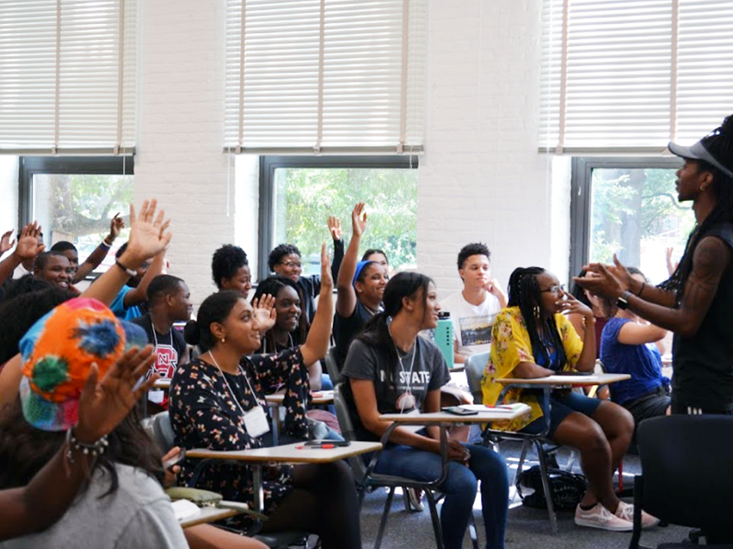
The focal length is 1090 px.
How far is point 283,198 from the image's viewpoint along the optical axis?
7703 millimetres

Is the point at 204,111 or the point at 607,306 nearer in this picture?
the point at 607,306

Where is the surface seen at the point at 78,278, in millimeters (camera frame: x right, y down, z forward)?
(-1707, 25, 6431)

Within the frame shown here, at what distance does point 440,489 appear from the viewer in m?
4.01

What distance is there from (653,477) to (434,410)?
4.28ft

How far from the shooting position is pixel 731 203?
10.6ft

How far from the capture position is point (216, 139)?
756 cm

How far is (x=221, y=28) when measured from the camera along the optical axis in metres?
7.54

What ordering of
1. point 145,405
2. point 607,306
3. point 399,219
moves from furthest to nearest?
point 399,219, point 607,306, point 145,405

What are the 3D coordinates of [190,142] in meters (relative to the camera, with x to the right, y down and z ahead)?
(-1.24, -0.93, 7.63)

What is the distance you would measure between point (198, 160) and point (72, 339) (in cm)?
623

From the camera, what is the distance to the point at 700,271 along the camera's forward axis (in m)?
3.16

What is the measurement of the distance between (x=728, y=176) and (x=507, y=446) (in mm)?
3667

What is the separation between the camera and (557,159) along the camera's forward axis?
6.68m

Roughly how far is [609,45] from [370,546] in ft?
11.3

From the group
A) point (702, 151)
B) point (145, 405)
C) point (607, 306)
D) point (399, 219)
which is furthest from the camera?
point (399, 219)

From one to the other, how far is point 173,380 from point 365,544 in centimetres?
150

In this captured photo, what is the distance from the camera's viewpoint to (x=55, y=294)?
8.67ft

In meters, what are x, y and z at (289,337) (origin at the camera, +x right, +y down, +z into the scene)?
(-0.37, 0.30, 5.20)

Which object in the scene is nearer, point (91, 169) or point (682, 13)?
point (682, 13)

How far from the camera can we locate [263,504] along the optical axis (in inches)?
130

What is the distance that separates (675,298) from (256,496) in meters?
1.42

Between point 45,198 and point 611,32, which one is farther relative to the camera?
point 45,198
